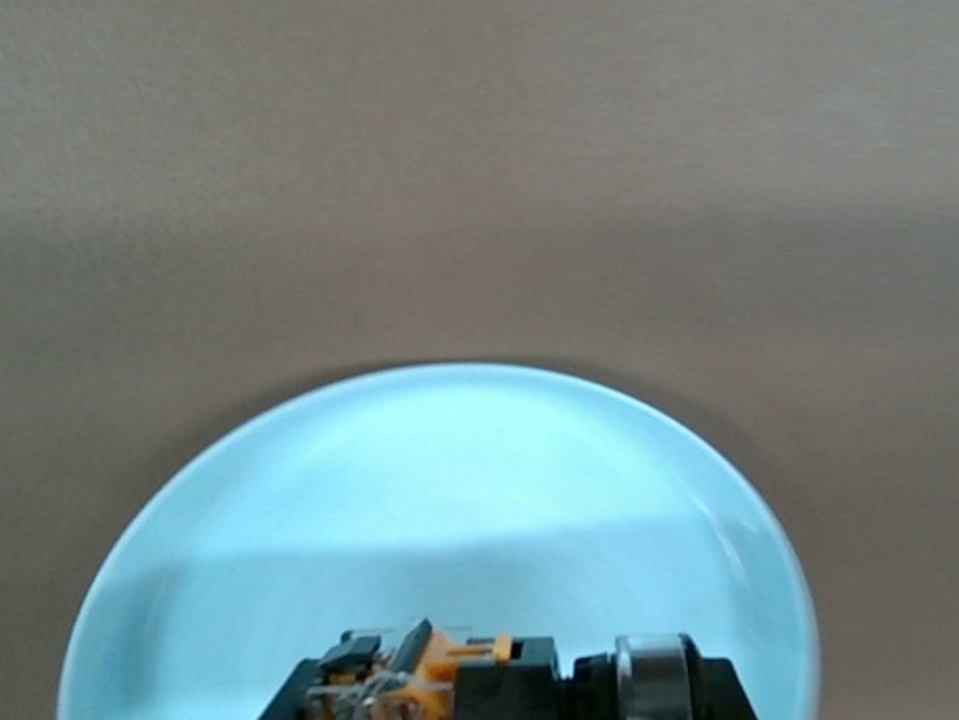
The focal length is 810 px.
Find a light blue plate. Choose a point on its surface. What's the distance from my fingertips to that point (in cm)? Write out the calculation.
Where the fingertips would meet: at (518, 690), depth ≈ 16.4 cm
Light blue plate: at (495, 499), depth ≈ 20.4 cm
Forward = object depth - fingertip depth = 20.4 - 16.4 = 4.0 cm
Right of the fingertips ≈ -0.8 cm
Down from the fingertips ≈ -3.3 cm
Total distance = √(forward² + right² + down²) = √(4.0² + (-0.8)² + (-3.3)²) = 5.2 cm
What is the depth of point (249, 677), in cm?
20.3
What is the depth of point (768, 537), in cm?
20.4
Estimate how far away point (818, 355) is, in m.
0.215
